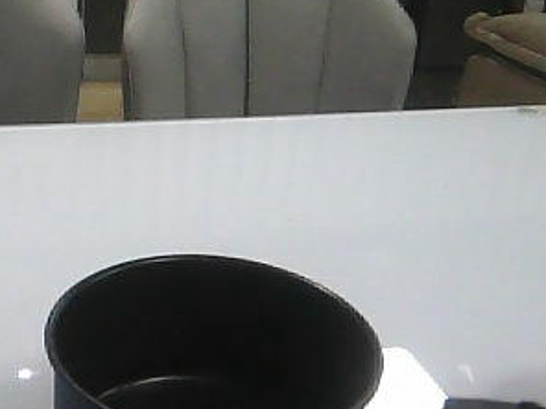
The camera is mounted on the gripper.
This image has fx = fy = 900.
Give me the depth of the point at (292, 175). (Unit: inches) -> 35.0 inches.
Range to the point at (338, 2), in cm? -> 146.6 centimeters.
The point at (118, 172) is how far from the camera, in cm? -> 84.8 centimeters.
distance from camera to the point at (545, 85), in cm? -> 184.0 centimeters.
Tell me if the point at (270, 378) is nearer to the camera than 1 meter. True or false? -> True.
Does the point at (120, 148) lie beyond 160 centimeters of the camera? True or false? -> False.
